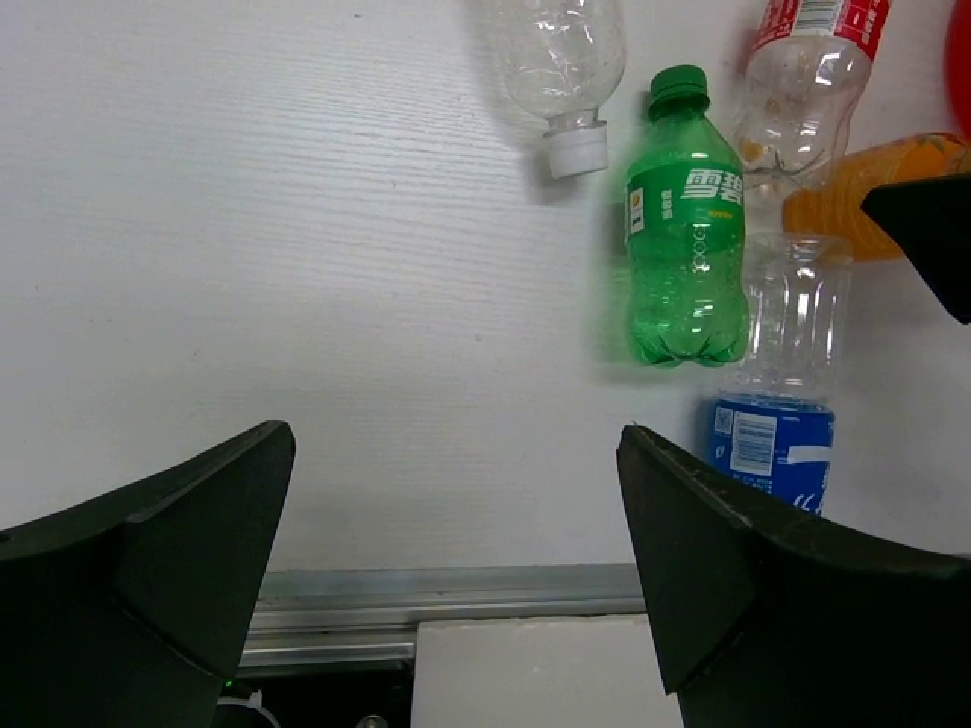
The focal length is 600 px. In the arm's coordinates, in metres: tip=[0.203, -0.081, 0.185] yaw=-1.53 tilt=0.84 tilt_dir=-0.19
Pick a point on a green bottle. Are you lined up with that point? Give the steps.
Green bottle: at (686, 190)
Going straight down, the gripper lands at: (383, 376)
Gap right in the image ≈ 0.142 m
Gap up in the image ≈ 0.094 m
Image right, in the arm's axes = (cos(yaw), sin(yaw)) = (cos(-1.53), sin(-1.53)) = (0.041, -0.999)
Image up, in the arm's axes = (-sin(yaw), cos(yaw)) = (0.999, 0.041)
Move = gap right × image right + gap up × image up = 0.142 × (0.041, -0.999) + 0.094 × (0.999, 0.041) = (0.100, -0.138) m
New position = tip + move = (0.203, -0.081) + (0.100, -0.138) = (0.303, -0.219) m
Distance to move = √(0.100² + (-0.138)²) = 0.170 m
Lined up (within 0.02 m)? 0.170 ≥ 0.02, so no
